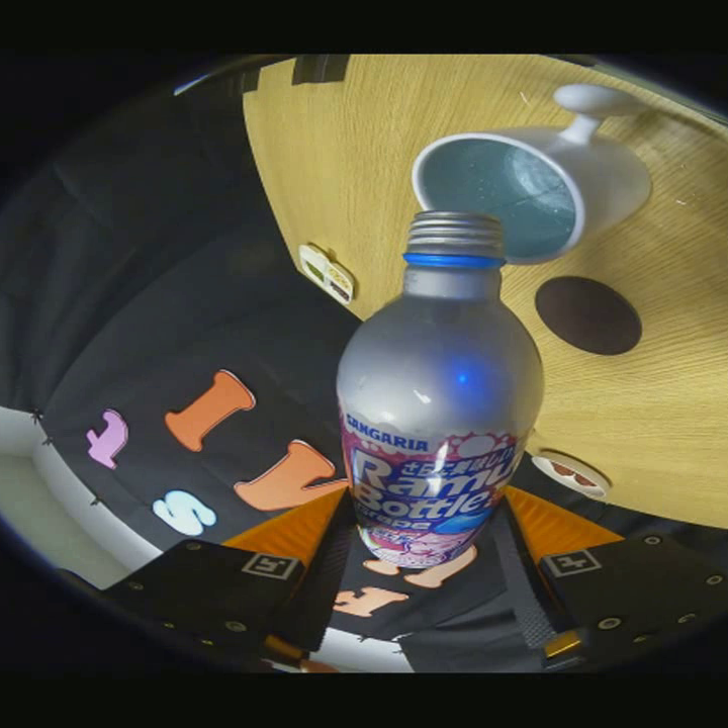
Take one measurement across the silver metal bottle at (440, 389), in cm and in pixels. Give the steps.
Actual size ≈ 5.7 cm
Edge pixels: (344, 352), (533, 426)
Apparent size = √((533 − 344)² + (426 − 352)²) = 203 px
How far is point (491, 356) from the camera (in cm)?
7.9
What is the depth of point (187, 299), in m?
0.60
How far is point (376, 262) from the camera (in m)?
0.36
